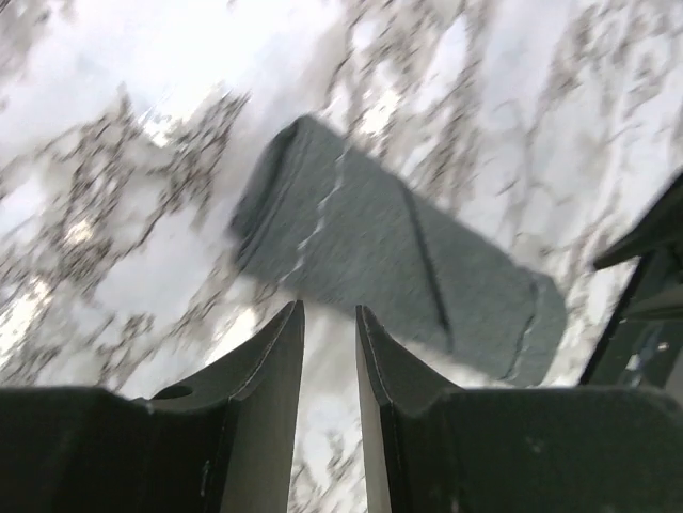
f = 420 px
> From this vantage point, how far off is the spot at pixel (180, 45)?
Around 200 millimeters
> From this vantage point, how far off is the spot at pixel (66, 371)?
Around 195 millimeters
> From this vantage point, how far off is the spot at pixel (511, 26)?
Around 297 millimeters
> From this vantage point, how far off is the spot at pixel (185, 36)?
Around 200 millimeters
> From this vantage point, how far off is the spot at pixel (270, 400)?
Around 89 millimeters
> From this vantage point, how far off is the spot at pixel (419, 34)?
Around 262 millimeters
